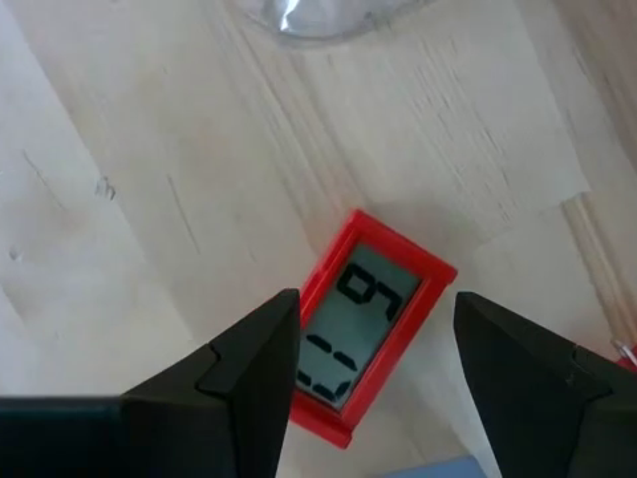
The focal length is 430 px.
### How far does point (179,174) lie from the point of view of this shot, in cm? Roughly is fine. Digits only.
14

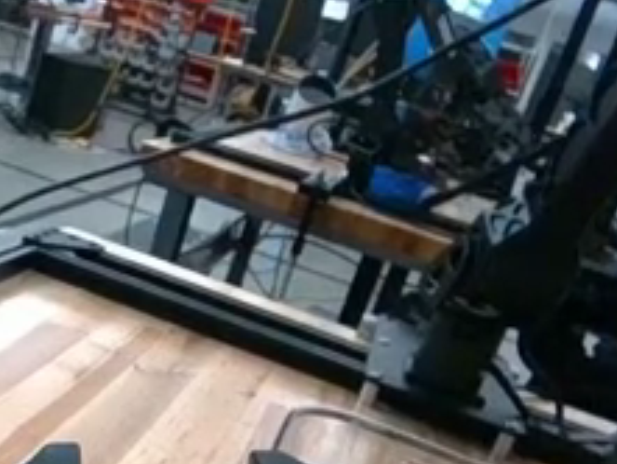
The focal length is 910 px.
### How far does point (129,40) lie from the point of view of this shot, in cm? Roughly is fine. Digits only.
481

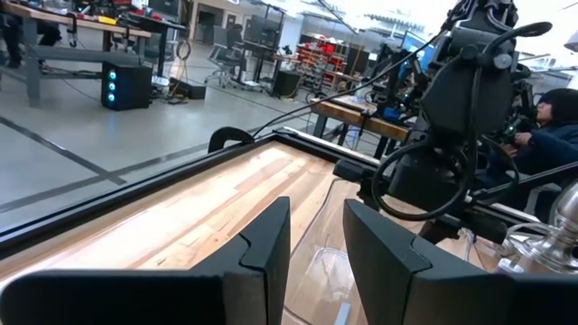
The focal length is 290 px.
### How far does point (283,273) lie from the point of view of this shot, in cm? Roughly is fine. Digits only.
9

